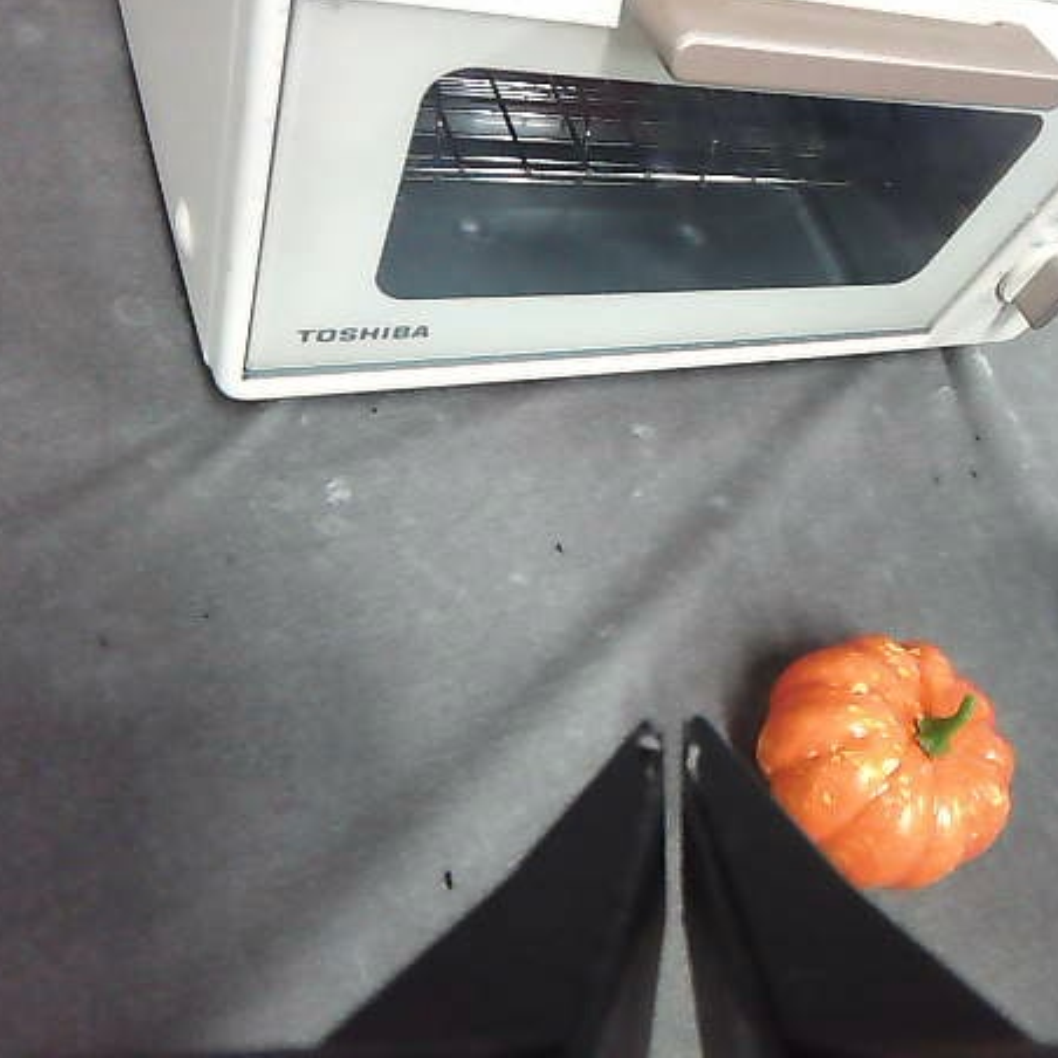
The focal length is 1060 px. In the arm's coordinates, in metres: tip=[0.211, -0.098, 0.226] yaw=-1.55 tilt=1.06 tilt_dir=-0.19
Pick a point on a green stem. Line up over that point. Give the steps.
Green stem: at (935, 731)
Spot straight below the gripper: (409, 1047)
Gap right in the image ~ 0.146 m
Gap up in the image ~ 0.091 m
Image right, in the arm's axes = (cos(yaw), sin(yaw)) = (cos(-1.55), sin(-1.55)) = (0.021, -1.000)
Image up, in the arm's axes = (-sin(yaw), cos(yaw)) = (1.000, 0.021)
Move = gap right * image right + gap up * image up = 0.146 * (0.021, -1.000) + 0.091 * (1.000, 0.021) = (0.094, -0.144) m
Goal = tip + move = (0.211, -0.098) + (0.094, -0.144) = (0.305, -0.242) m
Length of the move = sqrt(0.094**2 + (-0.144)**2) = 0.172 m
Lined up to begin with (within 0.02 m)? 0.172 >= 0.02, so no
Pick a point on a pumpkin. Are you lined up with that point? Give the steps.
Pumpkin: at (883, 754)
Spot straight below the gripper: (409, 1047)
Gap right in the image ~ 0.124 m
Gap up in the image ~ 0.078 m
Image right, in the arm's axes = (cos(yaw), sin(yaw)) = (cos(-1.55), sin(-1.55)) = (0.021, -1.000)
Image up, in the arm's axes = (-sin(yaw), cos(yaw)) = (1.000, 0.021)
Move = gap right * image right + gap up * image up = 0.124 * (0.021, -1.000) + 0.078 * (1.000, 0.021) = (0.081, -0.122) m
Goal = tip + move = (0.211, -0.098) + (0.081, -0.122) = (0.292, -0.220) m
Length of the move = sqrt(0.081**2 + (-0.122)**2) = 0.146 m
Lined up (within 0.02 m)? 0.146 >= 0.02, so no
